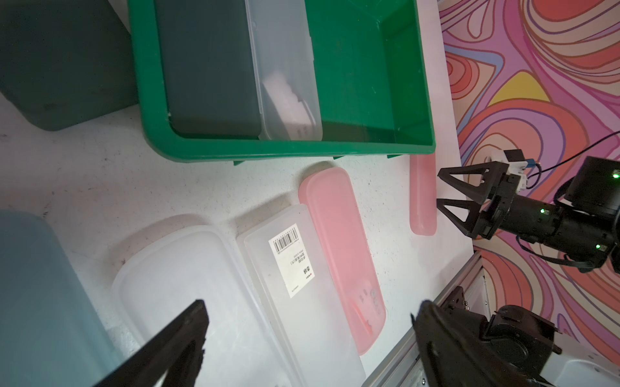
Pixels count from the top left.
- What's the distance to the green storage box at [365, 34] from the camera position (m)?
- 0.348 metres from the camera.
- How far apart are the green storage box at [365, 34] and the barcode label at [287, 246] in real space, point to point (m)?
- Just about 0.338 metres.
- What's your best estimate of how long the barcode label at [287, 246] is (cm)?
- It comes to about 5.5 centimetres.
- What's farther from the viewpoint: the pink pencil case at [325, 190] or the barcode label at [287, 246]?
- It's the pink pencil case.
